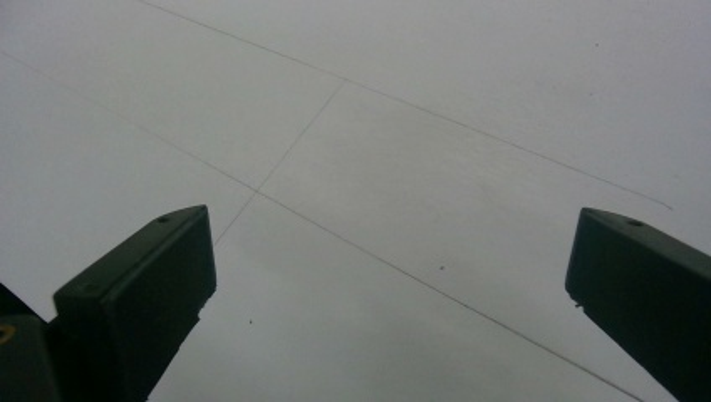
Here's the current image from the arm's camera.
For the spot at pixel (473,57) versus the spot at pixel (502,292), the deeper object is the spot at pixel (473,57).
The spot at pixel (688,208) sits 178 millimeters from the camera.
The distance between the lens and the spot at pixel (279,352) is 166 millimeters.
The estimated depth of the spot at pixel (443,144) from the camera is 206 millimeters.
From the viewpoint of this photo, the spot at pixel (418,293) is 172 millimeters away.
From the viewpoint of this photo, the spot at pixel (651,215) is 178 millimeters away.
